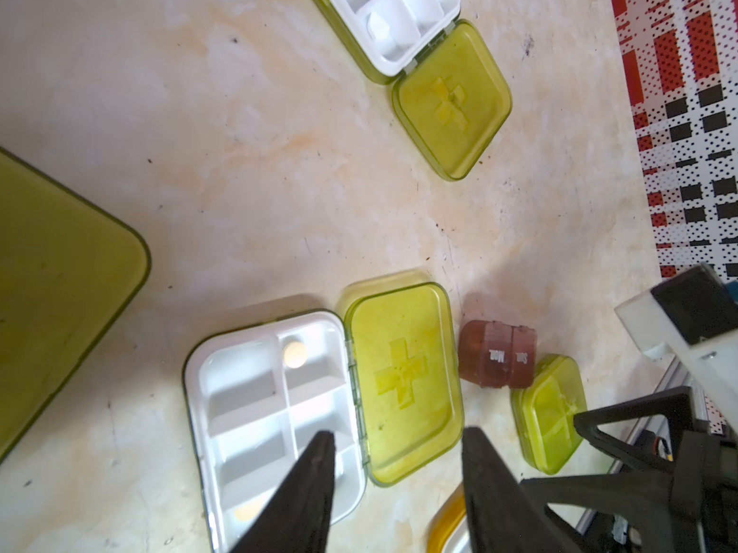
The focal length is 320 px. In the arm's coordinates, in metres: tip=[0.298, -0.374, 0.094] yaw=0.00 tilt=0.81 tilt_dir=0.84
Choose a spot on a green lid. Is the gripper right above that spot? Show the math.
Green lid: pixel (399, 323)
Spot straight below the gripper: (317, 394)
Error right in the image ≈ 0.056 m
Error up in the image ≈ 0.027 m
Image right, in the arm's axes = (cos(yaw), sin(yaw)) = (cos(0.00), sin(0.00)) = (1.000, 0.000)
Image up, in the arm's axes = (-sin(yaw), cos(yaw)) = (0.000, 1.000)
Move = error right * image right + error up * image up = 0.056 * (1.000, 0.000) + 0.027 * (0.000, 1.000) = (0.056, 0.027) m
Target = tip + move = (0.298, -0.374) + (0.056, 0.027) = (0.354, -0.347) m
Distance to move = sqrt(0.056^2 + 0.027^2) = 0.062 m
Lined up (within 0.02 m)? 0.062 >= 0.02, so no
